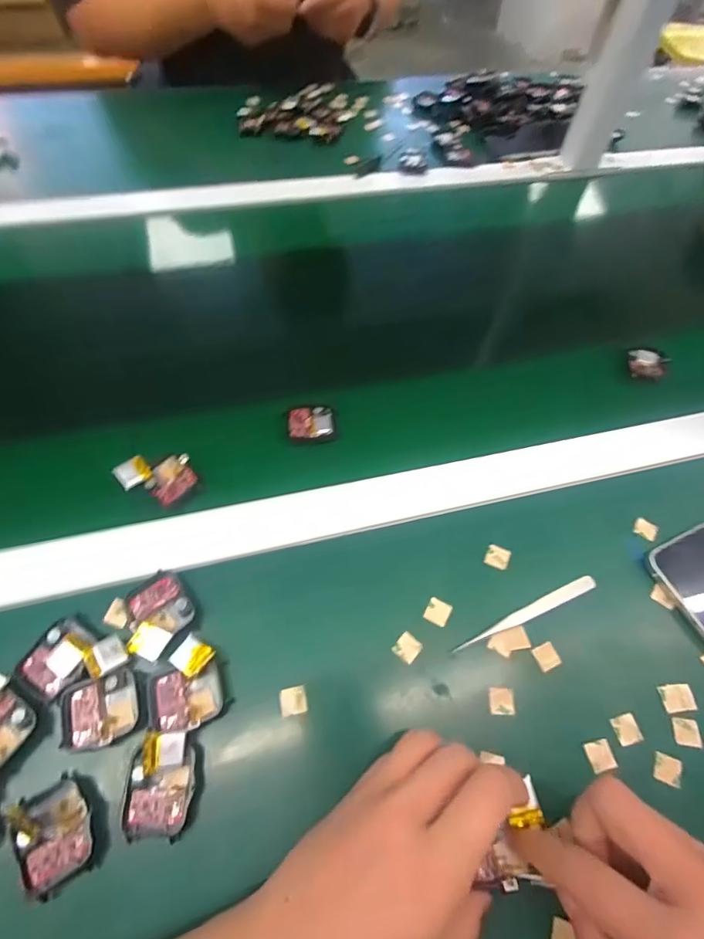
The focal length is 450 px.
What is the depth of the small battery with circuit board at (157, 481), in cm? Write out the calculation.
Endpoints: (116, 480), (198, 477)
Actual size: about 6.3 cm
Size in pixels = sqrt((198 - 116)^2 + (480 - 477)^2) = 82 px
Distance from the camera = focal length * actual size / size in pixels = 450 * 6.3 / 82 = 34.6 cm
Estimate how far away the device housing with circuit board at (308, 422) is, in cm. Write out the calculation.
Endpoints: (285, 424), (335, 424)
Actual size: about 4.2 cm
Size in pixels = 335 - 285 = 50 px
Distance from the camera = focal length * actual size / size in pixels = 450 * 4.2 / 50 = 37.8 cm
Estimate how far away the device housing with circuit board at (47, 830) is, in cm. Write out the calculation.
Endpoints: (19, 801), (47, 899)
Actual size: about 5.5 cm
Size in pixels = sqrt((47 - 19)^2 + (899 - 801)^2) = 102 px
Distance from the camera = focal length * actual size / size in pixels = 450 * 5.5 / 102 = 24.3 cm
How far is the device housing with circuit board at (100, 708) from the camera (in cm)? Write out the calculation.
Endpoints: (129, 666), (62, 747)
Actual size: about 6.2 cm
Size in pixels = sqrt((129 - 62)^2 + (747 - 666)^2) = 105 px
Distance from the camera = focal length * actual size / size in pixels = 450 * 6.2 / 105 = 26.6 cm
